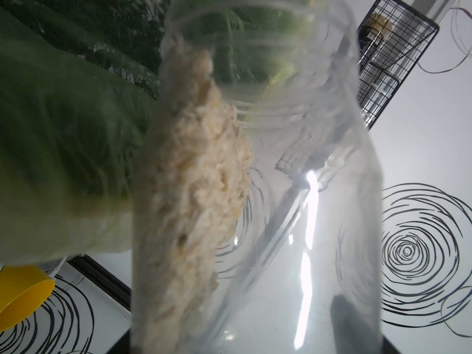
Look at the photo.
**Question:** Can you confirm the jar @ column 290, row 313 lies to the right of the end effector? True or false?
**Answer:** true

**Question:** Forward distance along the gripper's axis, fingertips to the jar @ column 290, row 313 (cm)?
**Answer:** about 0.8 cm

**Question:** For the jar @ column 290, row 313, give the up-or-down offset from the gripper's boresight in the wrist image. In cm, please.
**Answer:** 1.7 cm down

